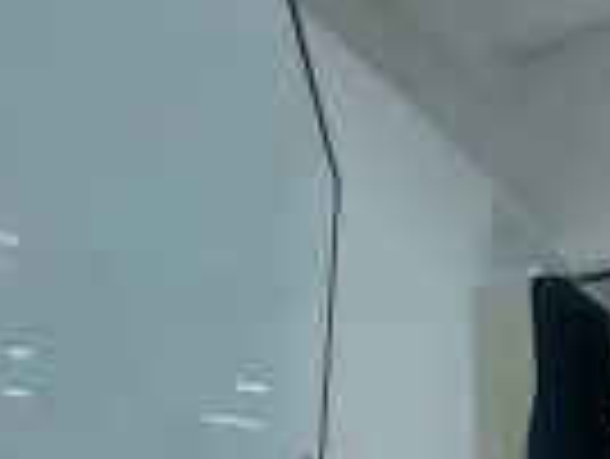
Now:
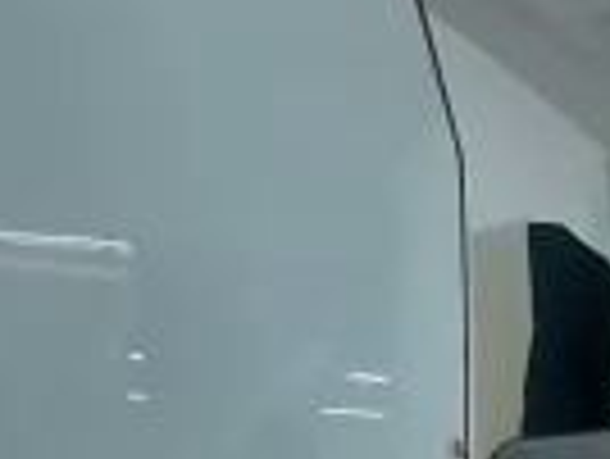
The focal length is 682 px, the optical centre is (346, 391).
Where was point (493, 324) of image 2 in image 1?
moved
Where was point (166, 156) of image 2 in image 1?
out of view
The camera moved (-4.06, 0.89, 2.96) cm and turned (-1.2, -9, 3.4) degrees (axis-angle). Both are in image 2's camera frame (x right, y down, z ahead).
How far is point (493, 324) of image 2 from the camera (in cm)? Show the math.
Match in image 1: it moved, so can't triangulate
Depth by eye ≈ 19.0 cm
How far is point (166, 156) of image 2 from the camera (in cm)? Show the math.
Match in image 1: out of view, so can't triangulate
Depth by eye ≈ 18.8 cm
